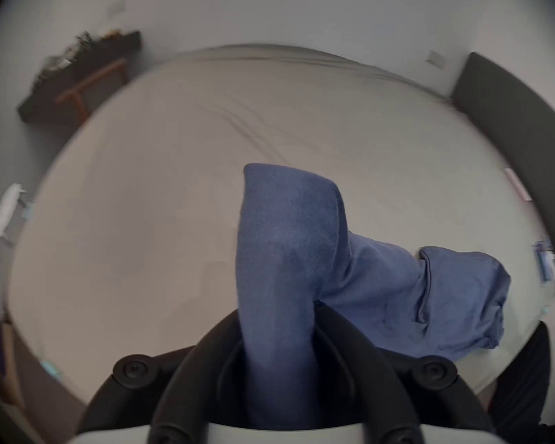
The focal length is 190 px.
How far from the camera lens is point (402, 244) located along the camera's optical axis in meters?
0.247

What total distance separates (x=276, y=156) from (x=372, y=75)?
34.56 inches

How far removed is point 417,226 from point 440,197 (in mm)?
125

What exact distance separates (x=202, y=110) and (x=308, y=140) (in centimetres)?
26.9

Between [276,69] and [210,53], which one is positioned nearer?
[276,69]

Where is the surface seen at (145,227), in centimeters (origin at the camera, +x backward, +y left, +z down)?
(-23.5, 18.7, 1.1)

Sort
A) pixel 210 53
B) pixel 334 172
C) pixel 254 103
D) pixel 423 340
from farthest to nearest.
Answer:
pixel 210 53
pixel 254 103
pixel 334 172
pixel 423 340

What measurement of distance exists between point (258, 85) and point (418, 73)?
126.3cm

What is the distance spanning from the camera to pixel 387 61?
82.5 centimetres

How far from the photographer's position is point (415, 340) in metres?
0.173

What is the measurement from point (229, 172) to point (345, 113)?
35.0cm

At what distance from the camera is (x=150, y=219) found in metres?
0.242

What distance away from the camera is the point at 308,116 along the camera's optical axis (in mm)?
400

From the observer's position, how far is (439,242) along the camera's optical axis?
250 millimetres

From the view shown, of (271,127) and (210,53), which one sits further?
(210,53)

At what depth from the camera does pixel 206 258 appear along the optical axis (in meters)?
0.223

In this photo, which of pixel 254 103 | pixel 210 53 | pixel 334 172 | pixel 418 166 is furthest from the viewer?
pixel 210 53

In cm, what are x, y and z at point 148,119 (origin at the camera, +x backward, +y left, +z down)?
(-37.4, 33.0, -25.2)

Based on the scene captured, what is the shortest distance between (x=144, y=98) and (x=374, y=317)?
77.4 centimetres

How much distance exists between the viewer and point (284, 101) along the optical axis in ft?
1.422

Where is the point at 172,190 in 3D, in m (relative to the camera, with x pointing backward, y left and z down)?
(-0.269, 0.163, -0.046)

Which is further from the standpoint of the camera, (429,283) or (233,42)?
(233,42)

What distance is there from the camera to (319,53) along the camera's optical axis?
826 millimetres
